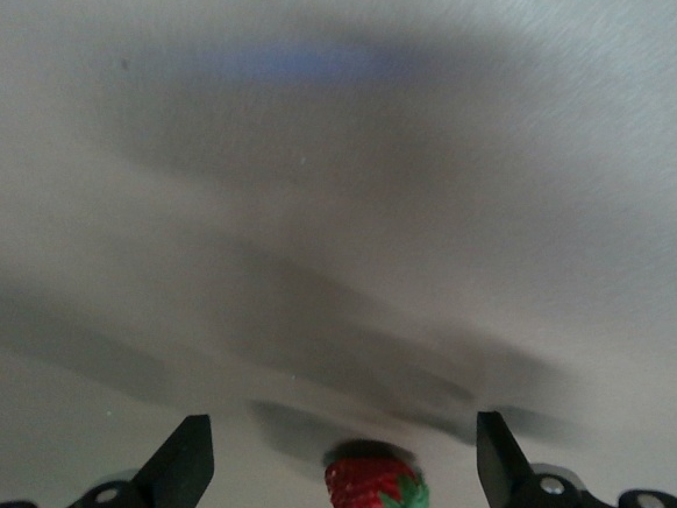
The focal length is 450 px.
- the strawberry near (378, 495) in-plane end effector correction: 0.5 in to the right; 0.7 in down
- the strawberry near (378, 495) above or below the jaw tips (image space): below
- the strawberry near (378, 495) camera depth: 5.9 in
